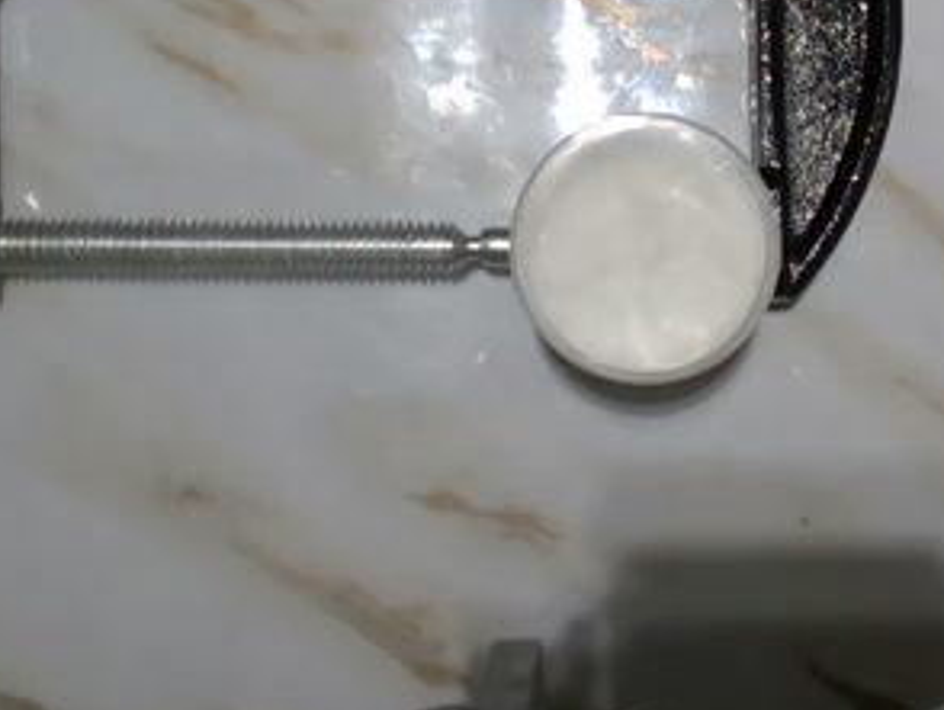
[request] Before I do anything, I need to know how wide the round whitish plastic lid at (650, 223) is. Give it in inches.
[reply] 2.5 in.
